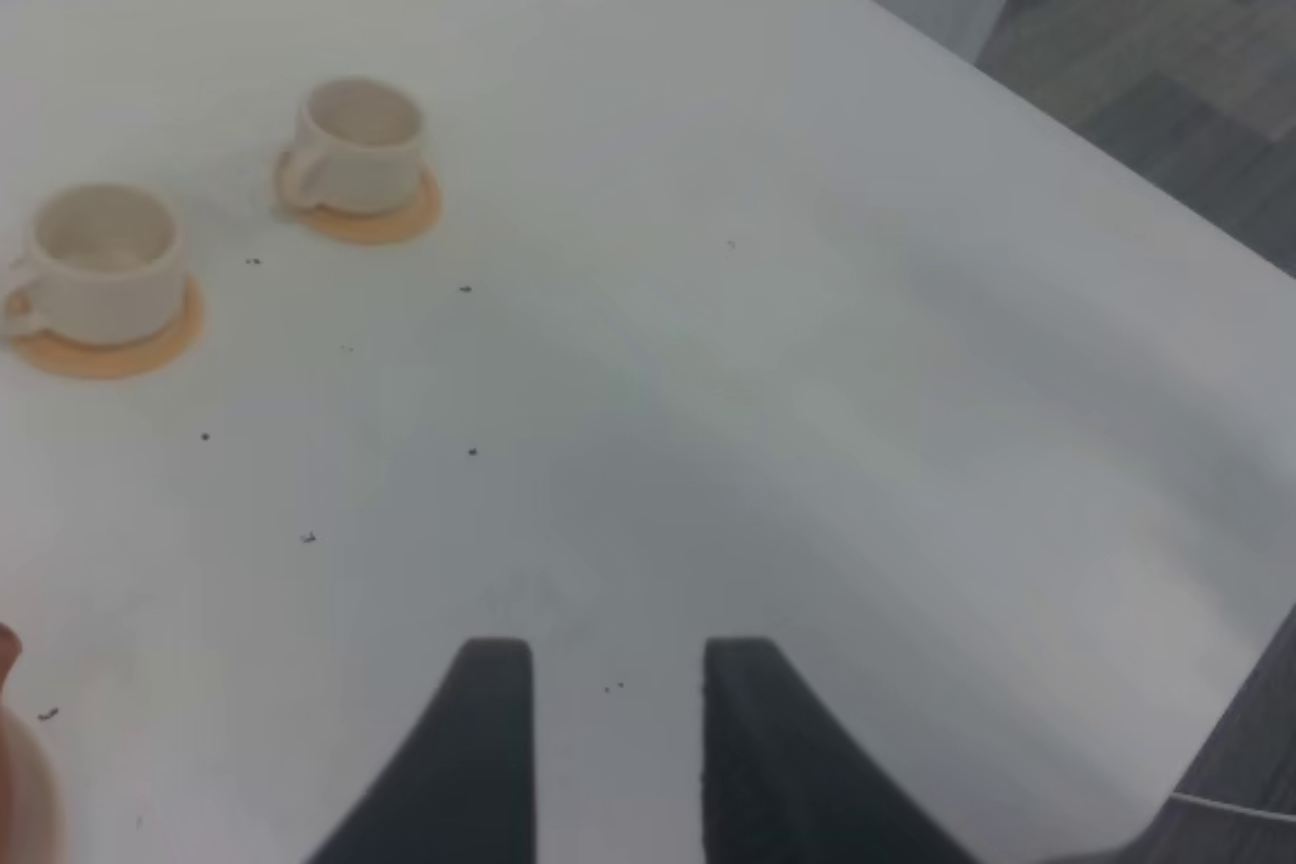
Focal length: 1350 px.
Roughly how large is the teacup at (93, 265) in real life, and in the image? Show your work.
Real size: about 6.4 cm
Endpoints: (87, 345), (100, 184)
Apparent size = sqrt((100 - 87)^2 + (345 - 184)^2) = 162 px
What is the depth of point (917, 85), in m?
0.753
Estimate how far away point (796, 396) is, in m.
0.574
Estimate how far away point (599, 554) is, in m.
0.499
